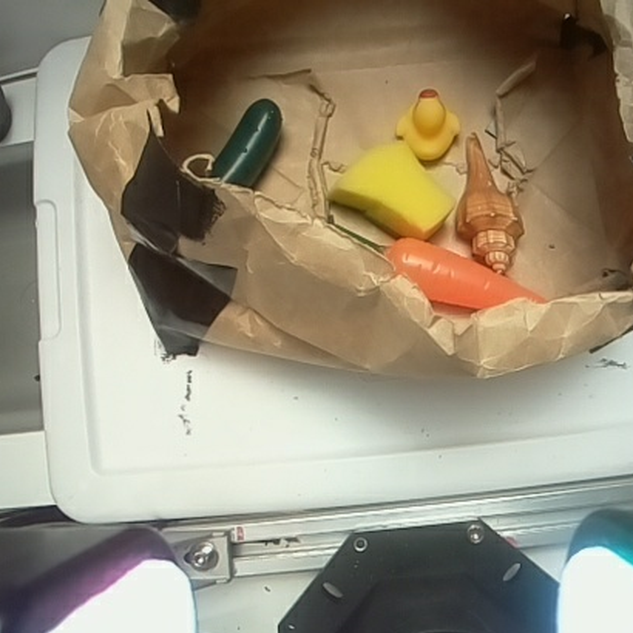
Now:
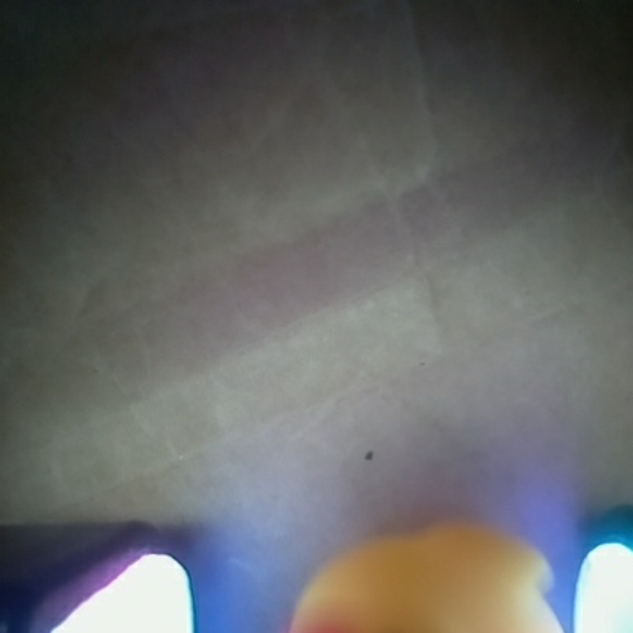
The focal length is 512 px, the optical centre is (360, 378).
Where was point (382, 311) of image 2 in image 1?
[398, 50]
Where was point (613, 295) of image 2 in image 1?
[448, 62]
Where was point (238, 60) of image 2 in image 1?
out of view
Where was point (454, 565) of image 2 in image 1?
[397, 107]
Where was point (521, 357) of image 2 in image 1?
[424, 69]
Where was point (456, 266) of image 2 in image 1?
[416, 46]
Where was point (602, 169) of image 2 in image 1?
[454, 35]
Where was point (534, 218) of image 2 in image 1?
[436, 41]
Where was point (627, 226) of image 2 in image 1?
[456, 49]
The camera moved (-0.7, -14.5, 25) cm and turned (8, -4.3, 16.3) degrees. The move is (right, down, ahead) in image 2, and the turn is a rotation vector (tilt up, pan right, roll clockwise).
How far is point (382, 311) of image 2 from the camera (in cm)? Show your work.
Match in image 1: (398, 50)
Lens distortion: too large to triangulate
Depth by eye ≈ 6.8 cm
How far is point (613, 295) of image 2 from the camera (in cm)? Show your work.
Match in image 1: (448, 62)
Lens distortion: too large to triangulate
Depth by eye ≈ 6.6 cm
